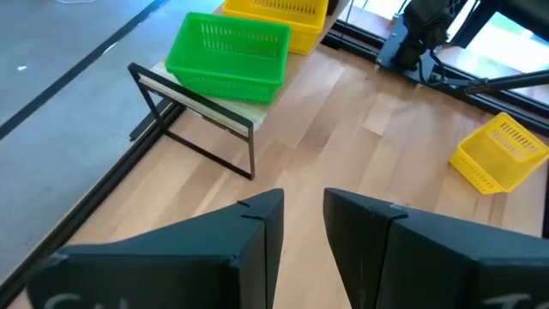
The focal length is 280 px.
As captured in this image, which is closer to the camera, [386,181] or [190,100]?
[190,100]

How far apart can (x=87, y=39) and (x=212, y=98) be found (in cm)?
158.0

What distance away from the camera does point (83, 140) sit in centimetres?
124.8

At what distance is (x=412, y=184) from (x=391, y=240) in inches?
21.37

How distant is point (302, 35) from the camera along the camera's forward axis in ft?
1.371

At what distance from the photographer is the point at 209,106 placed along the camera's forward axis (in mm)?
367

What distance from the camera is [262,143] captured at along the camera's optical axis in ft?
1.818

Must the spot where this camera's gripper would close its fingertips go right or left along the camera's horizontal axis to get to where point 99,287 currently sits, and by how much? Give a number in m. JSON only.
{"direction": "left", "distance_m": 0.033}

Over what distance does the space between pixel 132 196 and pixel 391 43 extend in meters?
0.658

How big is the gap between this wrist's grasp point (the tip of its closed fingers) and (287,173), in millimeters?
421

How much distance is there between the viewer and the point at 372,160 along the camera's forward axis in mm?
560

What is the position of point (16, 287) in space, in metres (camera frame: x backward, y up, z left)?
(-0.396, -0.189, 0.375)

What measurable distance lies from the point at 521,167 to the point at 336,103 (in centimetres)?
39.3

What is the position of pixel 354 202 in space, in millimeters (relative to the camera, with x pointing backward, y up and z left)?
(-83, -14, -23)

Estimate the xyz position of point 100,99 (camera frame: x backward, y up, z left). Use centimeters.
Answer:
(-135.8, 28.2, 87.0)

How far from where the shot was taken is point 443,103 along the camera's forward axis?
0.647 metres

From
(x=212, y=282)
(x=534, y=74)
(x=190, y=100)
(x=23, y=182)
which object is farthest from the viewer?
(x=23, y=182)

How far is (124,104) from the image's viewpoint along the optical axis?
136.0 cm

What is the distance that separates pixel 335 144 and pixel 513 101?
0.460 metres

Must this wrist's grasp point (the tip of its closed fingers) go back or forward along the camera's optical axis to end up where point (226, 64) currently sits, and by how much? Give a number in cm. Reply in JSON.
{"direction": "forward", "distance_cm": 31.8}

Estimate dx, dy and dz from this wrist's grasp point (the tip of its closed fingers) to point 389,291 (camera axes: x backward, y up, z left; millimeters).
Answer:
(49, -11, -15)

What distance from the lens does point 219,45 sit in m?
0.429

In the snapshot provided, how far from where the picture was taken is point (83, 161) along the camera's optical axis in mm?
1200

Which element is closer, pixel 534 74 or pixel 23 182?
pixel 534 74

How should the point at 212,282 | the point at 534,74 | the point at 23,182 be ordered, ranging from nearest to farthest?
the point at 212,282
the point at 534,74
the point at 23,182

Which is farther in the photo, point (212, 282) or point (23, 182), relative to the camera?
point (23, 182)

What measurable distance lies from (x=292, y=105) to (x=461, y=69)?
0.432m
